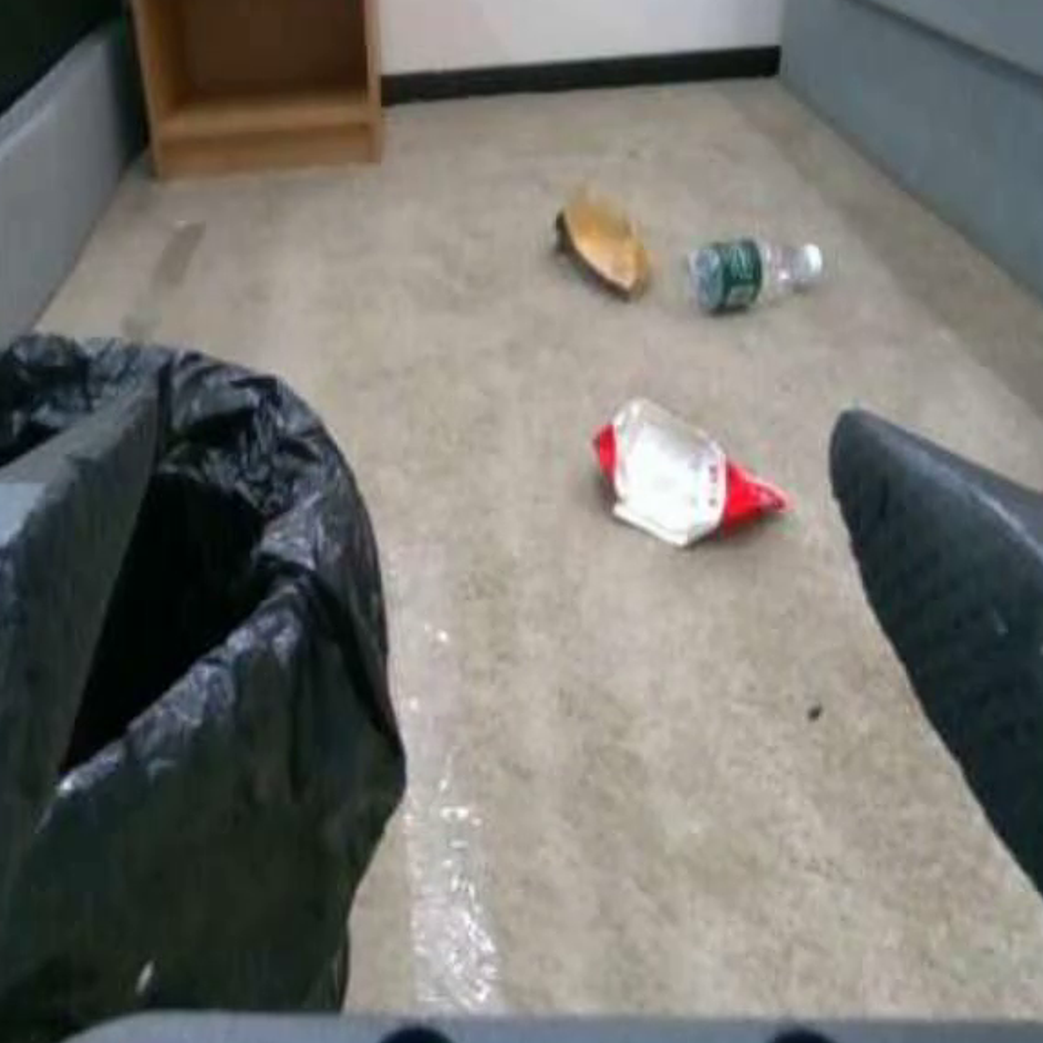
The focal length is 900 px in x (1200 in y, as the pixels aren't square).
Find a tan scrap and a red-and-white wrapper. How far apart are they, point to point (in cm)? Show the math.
Tan scrap: pixel (602, 241), depth ≈ 114.9 cm
Red-and-white wrapper: pixel (679, 473), depth ≈ 76.1 cm
Offset in the image plane ≈ 21.4 cm
Depth offset = 114.9 - 76.1 = 38.8 cm
Distance = √(offset in the image plane² + depth offset²) = √(21.4² + 38.8²) = 44.3 cm
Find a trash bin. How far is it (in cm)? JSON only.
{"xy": [261, 806], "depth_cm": 25.3}
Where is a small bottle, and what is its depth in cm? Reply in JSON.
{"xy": [746, 272], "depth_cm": 104.8}
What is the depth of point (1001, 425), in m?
0.871
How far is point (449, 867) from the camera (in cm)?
55.0
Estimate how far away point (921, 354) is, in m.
0.975
